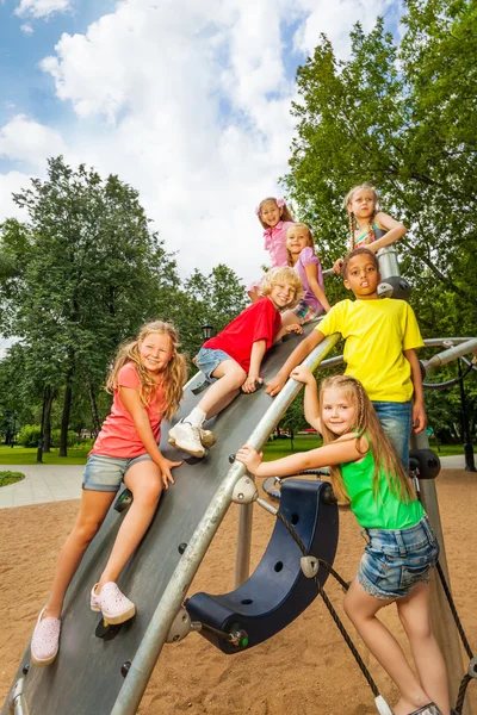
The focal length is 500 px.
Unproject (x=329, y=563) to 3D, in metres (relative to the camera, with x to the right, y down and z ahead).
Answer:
(0.46, 1.05, 2.53)

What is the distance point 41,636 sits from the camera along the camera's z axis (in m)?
2.14

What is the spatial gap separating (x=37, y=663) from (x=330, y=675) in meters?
2.69

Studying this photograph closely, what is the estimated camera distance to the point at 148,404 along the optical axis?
2.38 meters

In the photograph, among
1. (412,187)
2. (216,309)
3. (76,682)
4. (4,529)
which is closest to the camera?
(76,682)

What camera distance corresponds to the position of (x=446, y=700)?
1784mm

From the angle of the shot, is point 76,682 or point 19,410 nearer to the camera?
point 76,682

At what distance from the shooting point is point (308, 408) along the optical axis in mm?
2254

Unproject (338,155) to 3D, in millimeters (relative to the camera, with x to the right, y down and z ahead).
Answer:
(2323, -4715, 11578)

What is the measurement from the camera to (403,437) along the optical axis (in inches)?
86.4

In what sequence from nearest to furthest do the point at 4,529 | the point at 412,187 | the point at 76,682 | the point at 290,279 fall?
the point at 76,682 < the point at 290,279 < the point at 4,529 < the point at 412,187

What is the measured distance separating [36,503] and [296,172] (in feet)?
35.3

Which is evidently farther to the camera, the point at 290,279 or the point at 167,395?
the point at 290,279

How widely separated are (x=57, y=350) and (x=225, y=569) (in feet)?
49.9

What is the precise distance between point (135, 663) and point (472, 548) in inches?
297

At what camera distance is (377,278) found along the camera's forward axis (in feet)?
8.10

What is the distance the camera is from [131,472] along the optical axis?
7.34 ft

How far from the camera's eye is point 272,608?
2295 mm

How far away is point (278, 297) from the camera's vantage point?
3.10 m

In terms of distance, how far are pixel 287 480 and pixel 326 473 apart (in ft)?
0.70

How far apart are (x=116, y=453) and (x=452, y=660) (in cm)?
188

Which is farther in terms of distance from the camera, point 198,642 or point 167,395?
point 198,642

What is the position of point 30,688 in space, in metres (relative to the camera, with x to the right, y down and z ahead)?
(-0.91, 1.45, 2.17)
